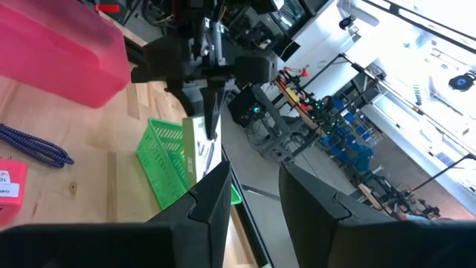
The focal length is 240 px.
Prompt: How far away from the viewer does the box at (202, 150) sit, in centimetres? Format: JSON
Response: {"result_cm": 31.0}

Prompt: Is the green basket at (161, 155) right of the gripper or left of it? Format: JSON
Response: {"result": "left"}

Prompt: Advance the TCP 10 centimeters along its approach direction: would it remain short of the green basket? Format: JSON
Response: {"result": true}

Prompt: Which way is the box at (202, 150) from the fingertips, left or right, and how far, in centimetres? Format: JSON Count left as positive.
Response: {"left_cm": 5.4}

